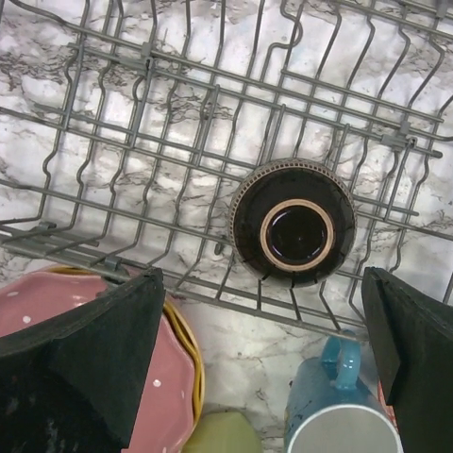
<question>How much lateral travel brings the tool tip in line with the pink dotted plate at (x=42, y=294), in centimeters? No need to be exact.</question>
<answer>18 cm to the left</answer>
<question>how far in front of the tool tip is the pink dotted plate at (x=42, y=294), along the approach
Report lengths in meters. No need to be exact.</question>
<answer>around 0.07 m</answer>
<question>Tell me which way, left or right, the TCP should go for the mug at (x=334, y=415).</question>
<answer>right</answer>
